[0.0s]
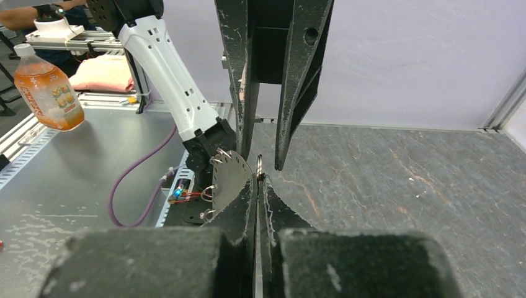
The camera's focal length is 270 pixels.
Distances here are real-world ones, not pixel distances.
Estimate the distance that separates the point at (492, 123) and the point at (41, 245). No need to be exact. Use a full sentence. The point at (41, 245) lies at a distance from the point at (492, 123) of about 1.11 meters.
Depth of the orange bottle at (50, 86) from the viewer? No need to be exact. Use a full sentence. From the viewpoint of this photo, the orange bottle at (50, 86) is 0.59 meters away.
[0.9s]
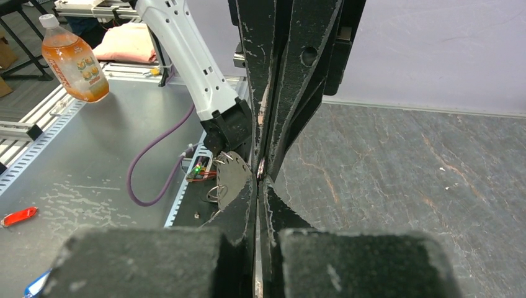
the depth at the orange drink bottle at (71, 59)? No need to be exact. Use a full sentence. Along the camera's viewing axis, the orange drink bottle at (71, 59) is 0.60 meters out.
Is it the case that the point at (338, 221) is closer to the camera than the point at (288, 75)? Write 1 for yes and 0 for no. 0
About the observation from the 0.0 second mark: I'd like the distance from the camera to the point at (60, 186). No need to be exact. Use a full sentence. Seen from the camera, the point at (60, 186) lies at a depth of 0.54 meters.
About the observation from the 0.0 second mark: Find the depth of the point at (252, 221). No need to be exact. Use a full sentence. The point at (252, 221) sits 0.08 meters from the camera.
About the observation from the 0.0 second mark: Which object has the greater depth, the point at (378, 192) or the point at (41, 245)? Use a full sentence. Between the point at (378, 192) and the point at (41, 245), the greater distance from the camera belongs to the point at (378, 192).
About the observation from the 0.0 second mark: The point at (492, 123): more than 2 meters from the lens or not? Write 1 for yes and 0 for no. 0
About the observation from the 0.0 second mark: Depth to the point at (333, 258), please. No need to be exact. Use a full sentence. The estimated depth of the point at (333, 258) from the camera is 0.03 meters.
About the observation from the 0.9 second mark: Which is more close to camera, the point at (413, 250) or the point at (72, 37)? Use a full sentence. The nearer to the camera, of the point at (413, 250) and the point at (72, 37), is the point at (413, 250).
